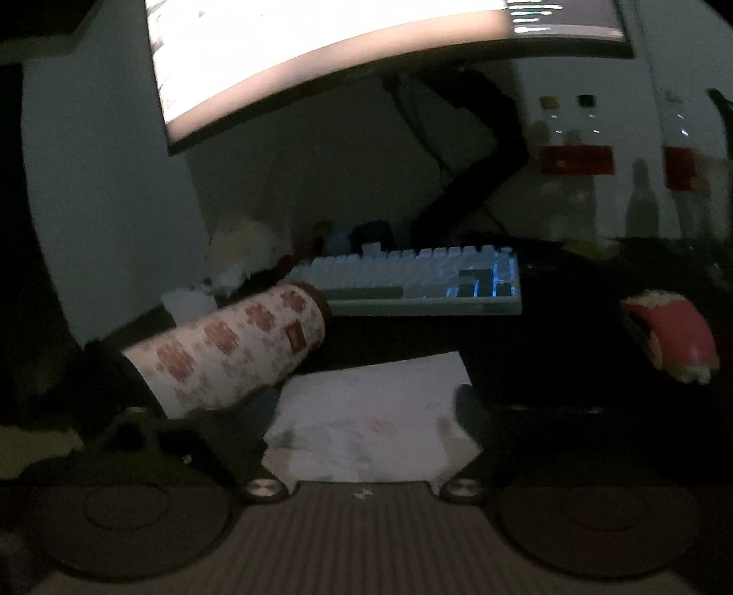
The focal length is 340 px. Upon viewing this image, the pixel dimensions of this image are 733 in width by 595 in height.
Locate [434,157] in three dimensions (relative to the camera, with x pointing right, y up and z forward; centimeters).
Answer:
(12.4, 27.3, 56.5)

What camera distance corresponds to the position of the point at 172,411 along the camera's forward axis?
184mm

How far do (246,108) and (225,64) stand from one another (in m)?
0.079

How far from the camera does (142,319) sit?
1.901 feet

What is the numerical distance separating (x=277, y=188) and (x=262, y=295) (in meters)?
0.522

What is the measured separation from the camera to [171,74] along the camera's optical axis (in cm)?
37.6

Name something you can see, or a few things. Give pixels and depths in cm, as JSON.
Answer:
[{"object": "dark desk", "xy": [527, 357], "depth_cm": 25.1}, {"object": "keyboard", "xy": [412, 284], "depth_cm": 38.9}, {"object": "white tissue", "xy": [367, 412], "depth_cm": 23.4}]

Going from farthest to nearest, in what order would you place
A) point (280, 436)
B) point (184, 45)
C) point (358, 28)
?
point (184, 45) → point (358, 28) → point (280, 436)

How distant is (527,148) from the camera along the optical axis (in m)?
0.481

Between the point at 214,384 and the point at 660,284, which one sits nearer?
the point at 214,384

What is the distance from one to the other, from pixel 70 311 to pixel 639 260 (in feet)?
4.803

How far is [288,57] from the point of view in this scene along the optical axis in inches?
12.76

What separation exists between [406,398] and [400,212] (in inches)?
18.54

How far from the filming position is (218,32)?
325 mm

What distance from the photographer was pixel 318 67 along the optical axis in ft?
1.053

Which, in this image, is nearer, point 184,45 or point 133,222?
point 184,45

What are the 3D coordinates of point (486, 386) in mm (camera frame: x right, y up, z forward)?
(87, -53, 233)

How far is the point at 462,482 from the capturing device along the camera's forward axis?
59 millimetres
